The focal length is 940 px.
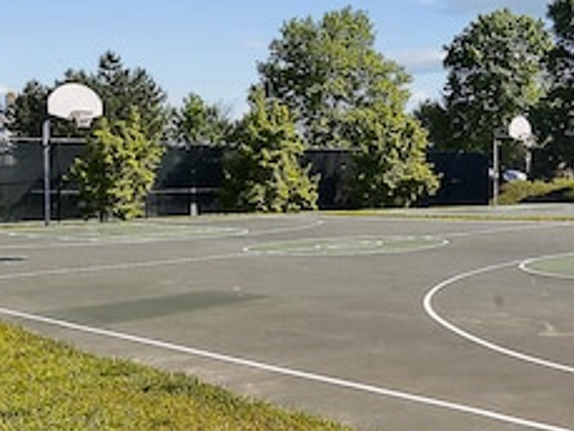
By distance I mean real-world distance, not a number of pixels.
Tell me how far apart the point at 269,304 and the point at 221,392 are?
4.68 m

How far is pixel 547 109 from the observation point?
4786 cm

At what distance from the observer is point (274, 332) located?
32.6 feet

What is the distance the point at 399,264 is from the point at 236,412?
9695 millimetres

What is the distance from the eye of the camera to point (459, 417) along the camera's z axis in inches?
250

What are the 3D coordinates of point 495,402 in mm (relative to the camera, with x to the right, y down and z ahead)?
(1509, 1370, 6725)

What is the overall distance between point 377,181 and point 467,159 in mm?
6442

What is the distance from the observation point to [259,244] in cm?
2055

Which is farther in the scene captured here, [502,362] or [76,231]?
[76,231]

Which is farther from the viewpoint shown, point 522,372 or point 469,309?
point 469,309

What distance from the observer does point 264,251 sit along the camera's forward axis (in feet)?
61.4

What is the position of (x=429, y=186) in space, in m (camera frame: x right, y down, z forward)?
(5.77, -1.16, 37.71)

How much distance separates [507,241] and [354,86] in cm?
3776

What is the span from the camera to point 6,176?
29.8 meters

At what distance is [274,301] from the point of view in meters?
12.0

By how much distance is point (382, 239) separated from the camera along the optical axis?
21.6 meters

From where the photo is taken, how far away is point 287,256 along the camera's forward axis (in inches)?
695

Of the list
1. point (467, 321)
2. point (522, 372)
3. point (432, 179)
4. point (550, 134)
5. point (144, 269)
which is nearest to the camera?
point (522, 372)

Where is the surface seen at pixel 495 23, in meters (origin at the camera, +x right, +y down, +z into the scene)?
(11.86, -11.06, 52.52)

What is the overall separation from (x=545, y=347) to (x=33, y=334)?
5.02 metres

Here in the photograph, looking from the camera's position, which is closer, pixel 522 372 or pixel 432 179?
pixel 522 372

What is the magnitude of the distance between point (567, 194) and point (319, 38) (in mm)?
18973

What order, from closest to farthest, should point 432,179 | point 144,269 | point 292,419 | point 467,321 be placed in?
point 292,419 < point 467,321 < point 144,269 < point 432,179
